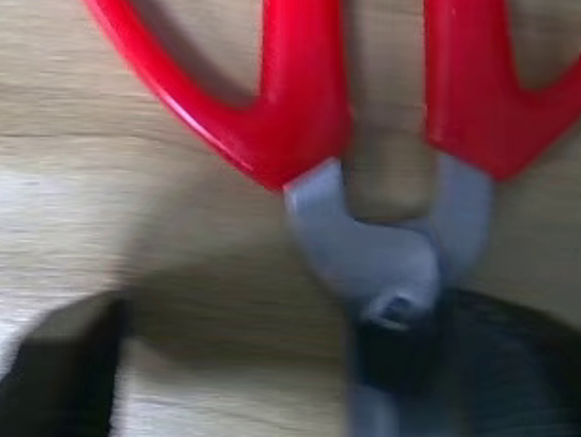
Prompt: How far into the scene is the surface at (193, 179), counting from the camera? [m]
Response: 0.103

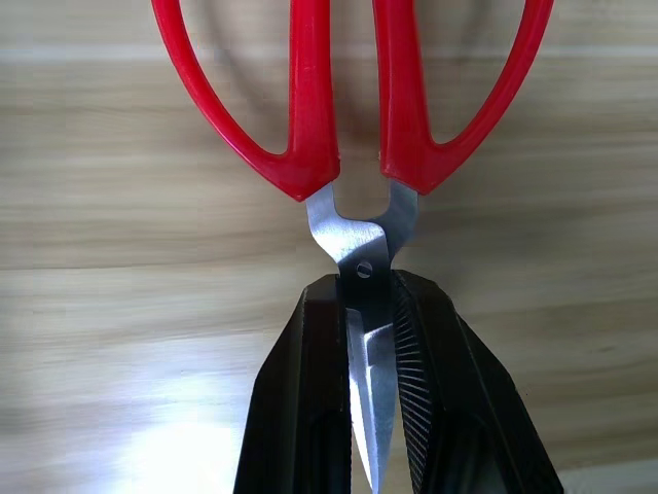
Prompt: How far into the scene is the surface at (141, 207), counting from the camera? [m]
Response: 0.116

